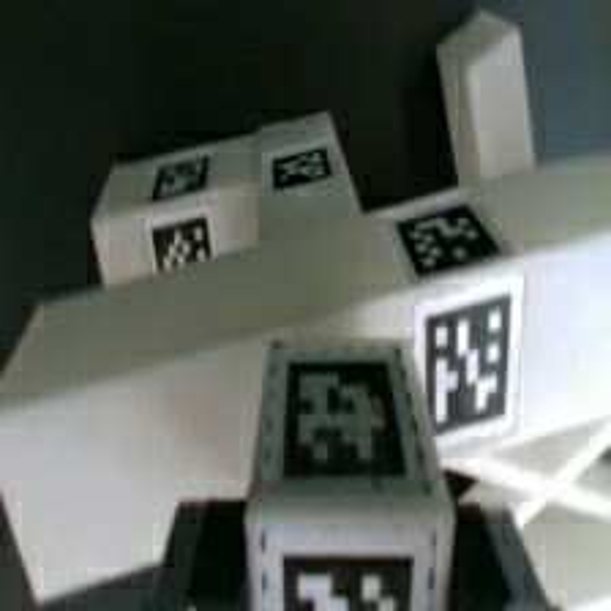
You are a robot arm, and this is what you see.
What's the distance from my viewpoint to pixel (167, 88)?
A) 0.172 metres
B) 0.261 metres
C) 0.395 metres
A)
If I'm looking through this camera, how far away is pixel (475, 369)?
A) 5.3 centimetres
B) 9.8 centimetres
B)
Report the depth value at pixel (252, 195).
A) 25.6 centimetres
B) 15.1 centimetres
B)
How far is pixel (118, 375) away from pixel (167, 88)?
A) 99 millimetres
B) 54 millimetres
A)
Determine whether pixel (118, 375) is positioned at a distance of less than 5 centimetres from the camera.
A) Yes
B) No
B)
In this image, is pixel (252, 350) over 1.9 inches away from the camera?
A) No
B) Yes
B)
